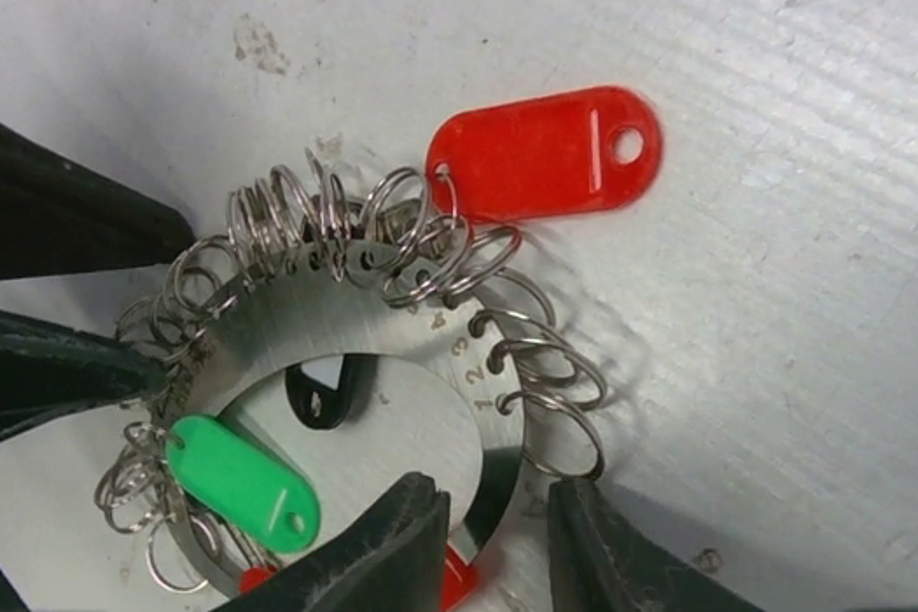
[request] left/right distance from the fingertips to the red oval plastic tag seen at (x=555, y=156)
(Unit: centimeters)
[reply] right 1.1 centimeters
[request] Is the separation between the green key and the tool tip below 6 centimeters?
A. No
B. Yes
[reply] A.
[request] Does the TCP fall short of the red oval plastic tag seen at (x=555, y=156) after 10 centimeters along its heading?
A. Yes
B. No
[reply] B.
